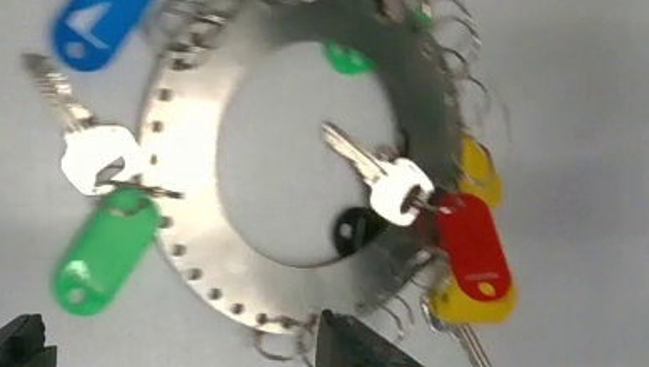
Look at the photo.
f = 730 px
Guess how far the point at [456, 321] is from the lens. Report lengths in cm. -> About 32.0 centimetres
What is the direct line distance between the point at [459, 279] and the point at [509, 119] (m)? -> About 0.077 metres
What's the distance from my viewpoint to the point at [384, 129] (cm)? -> About 30.0 centimetres
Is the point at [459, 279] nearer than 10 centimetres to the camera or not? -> Nope
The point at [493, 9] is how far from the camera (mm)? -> About 327 millimetres
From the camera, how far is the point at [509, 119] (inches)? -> About 13.2 inches
